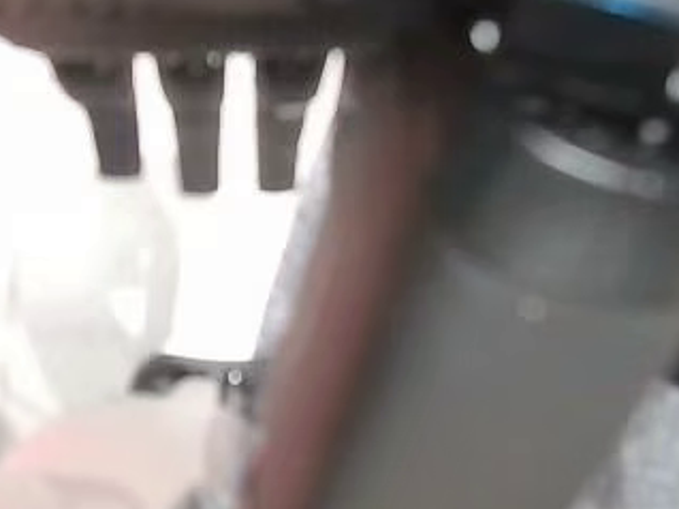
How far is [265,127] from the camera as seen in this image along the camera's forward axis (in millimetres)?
166

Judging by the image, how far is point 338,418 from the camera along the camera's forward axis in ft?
0.211

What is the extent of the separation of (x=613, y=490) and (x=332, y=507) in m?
0.515

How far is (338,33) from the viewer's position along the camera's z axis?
6.7 cm

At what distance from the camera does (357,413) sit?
6.2 centimetres

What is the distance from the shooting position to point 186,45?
0.073 m

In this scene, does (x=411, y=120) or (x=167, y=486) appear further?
(x=167, y=486)

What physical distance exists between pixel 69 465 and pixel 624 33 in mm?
197

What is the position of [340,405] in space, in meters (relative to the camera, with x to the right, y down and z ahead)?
(0.000, 0.015, 0.063)

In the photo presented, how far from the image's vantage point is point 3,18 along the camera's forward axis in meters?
0.067

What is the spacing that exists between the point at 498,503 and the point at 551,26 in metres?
0.043

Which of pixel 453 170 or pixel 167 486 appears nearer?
pixel 453 170

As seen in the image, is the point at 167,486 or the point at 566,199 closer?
the point at 566,199

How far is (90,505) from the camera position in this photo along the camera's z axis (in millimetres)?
167

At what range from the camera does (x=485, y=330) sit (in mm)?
52

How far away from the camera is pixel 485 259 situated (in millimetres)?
50

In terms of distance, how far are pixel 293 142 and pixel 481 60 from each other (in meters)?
0.128

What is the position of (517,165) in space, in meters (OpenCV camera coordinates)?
(0.013, -0.006, 0.049)

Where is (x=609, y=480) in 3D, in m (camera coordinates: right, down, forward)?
(0.199, 0.168, 0.521)
